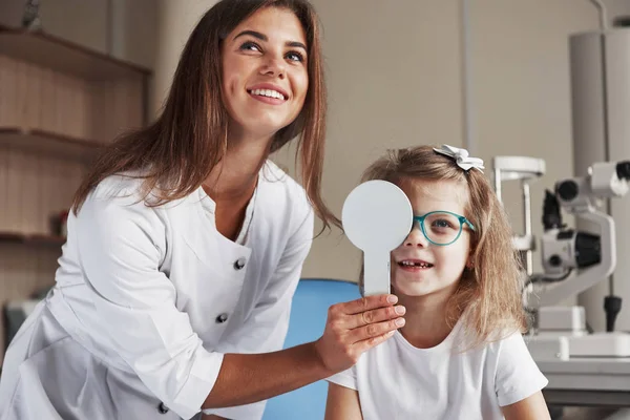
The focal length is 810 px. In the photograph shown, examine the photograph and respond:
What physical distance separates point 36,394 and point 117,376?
14 centimetres

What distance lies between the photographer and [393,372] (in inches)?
50.4

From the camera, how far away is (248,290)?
1551 millimetres

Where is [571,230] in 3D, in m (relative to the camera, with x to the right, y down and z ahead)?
(0.64, 0.05, 2.00)

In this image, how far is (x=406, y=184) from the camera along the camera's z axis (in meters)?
1.27

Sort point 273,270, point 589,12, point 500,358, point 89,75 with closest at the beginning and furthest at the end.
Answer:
point 500,358, point 273,270, point 589,12, point 89,75

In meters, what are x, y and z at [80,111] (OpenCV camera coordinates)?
(-1.36, -0.57, 4.66)

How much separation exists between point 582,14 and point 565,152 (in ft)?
2.05

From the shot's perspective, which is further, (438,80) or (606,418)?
(438,80)

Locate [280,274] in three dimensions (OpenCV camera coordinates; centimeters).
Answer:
(-7, 13, 160)

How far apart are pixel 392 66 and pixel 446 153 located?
2.67 metres

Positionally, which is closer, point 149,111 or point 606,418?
point 606,418

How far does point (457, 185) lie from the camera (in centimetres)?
127

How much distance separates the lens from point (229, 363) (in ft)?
4.13

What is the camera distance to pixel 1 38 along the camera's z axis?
3.89 metres

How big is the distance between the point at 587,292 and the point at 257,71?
157 centimetres

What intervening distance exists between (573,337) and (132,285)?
3.01ft

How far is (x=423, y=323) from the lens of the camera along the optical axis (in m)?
1.30

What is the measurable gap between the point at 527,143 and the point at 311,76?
2.39m

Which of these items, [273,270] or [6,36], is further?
[6,36]

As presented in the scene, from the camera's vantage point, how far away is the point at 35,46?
4.00 m

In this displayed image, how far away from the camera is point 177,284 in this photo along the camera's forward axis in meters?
1.38

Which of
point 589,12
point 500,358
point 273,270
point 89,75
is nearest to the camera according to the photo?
point 500,358
